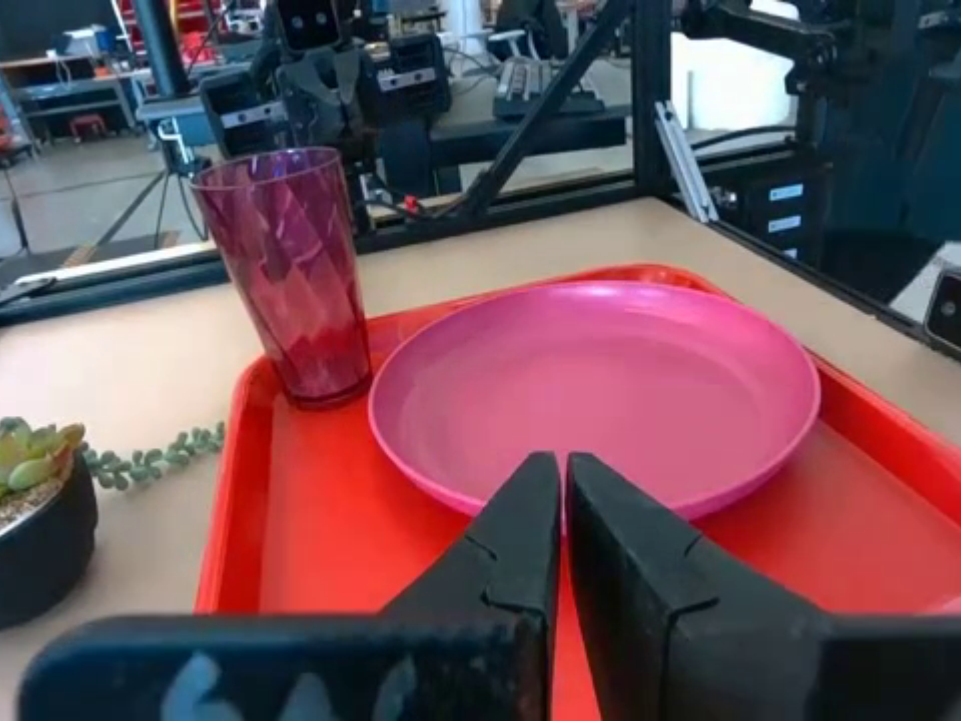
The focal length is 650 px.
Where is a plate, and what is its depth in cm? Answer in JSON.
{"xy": [641, 373], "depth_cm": 42.6}
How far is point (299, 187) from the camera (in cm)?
37.4
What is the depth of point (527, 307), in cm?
48.0
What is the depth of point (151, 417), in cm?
47.3
